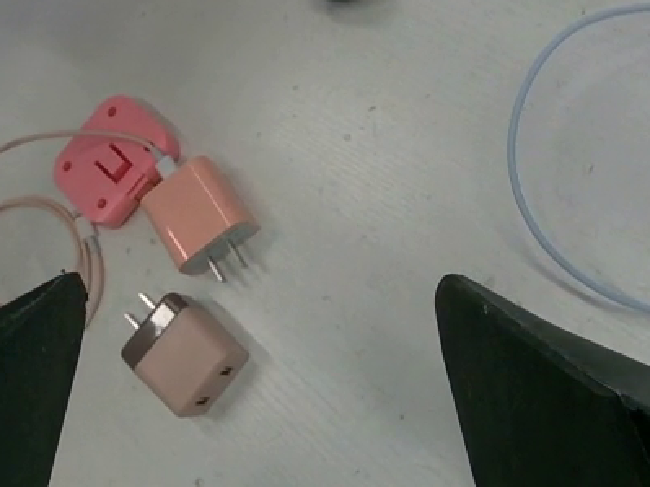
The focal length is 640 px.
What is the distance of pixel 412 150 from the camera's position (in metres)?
0.306

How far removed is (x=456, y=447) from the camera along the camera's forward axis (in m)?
0.272

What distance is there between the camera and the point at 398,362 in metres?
0.286

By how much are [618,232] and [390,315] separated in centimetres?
10.0

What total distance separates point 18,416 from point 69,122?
303 mm

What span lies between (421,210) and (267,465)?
0.134 meters

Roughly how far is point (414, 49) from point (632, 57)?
0.096 m

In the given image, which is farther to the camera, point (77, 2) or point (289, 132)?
point (77, 2)

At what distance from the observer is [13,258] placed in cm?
36.2

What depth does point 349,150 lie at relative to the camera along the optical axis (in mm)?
315

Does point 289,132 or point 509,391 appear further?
point 289,132

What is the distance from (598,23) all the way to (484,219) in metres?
0.103

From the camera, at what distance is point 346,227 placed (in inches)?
12.09

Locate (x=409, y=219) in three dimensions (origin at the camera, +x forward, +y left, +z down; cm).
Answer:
(29.9, -3.8, -1.1)

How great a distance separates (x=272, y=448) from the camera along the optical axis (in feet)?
0.963

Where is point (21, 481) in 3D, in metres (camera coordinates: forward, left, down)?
(0.109, 0.053, 0.042)

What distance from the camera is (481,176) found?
294 millimetres

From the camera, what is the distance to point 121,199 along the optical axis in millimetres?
331

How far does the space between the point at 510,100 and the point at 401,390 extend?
13.9 cm

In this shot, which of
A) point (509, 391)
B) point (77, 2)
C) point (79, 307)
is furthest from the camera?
point (77, 2)

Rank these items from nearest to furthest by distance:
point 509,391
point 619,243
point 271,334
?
1. point 509,391
2. point 619,243
3. point 271,334

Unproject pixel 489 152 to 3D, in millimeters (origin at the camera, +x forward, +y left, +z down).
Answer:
(295, -74, -41)

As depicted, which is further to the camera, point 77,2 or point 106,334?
point 77,2
